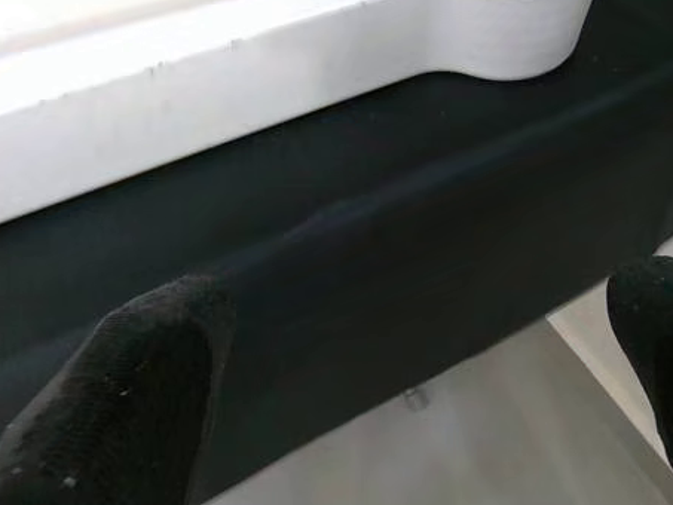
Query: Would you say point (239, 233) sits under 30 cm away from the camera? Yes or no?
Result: Yes.
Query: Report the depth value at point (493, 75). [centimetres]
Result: 22.3
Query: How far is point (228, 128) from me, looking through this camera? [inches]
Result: 8.3
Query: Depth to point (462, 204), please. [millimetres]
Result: 211
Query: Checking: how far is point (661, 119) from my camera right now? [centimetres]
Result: 23.0
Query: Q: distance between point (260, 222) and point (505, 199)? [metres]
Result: 0.089
